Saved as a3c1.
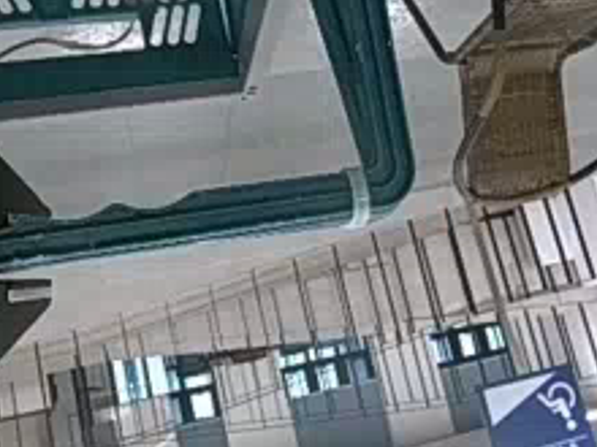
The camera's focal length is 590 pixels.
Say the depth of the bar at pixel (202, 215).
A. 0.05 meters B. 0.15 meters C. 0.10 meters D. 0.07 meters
B
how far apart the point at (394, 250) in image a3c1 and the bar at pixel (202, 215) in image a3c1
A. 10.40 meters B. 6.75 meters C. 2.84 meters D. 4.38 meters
D
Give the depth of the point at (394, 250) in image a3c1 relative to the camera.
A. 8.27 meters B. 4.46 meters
B
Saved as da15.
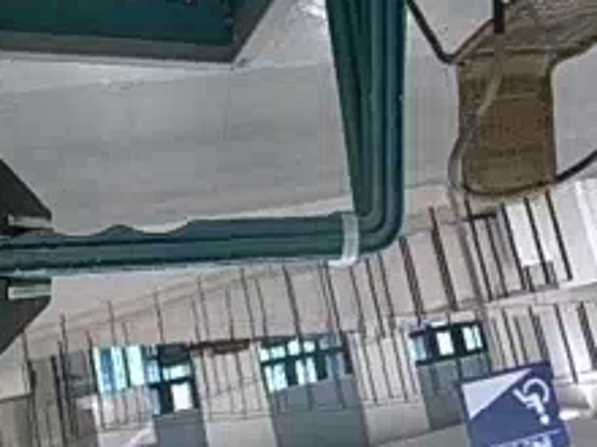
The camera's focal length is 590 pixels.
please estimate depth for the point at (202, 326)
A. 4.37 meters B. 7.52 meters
A
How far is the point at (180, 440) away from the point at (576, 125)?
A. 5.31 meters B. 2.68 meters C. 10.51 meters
A
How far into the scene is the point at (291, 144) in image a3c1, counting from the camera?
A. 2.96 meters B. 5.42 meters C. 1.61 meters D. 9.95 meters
A
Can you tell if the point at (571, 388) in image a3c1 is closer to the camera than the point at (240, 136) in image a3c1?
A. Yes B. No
B
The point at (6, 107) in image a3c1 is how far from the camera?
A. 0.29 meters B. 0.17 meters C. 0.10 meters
A
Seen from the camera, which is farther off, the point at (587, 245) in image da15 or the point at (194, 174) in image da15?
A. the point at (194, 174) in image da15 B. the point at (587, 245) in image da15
B
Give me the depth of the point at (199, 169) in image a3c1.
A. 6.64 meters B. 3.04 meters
B
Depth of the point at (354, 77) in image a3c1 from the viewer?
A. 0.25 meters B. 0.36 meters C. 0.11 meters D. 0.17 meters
D
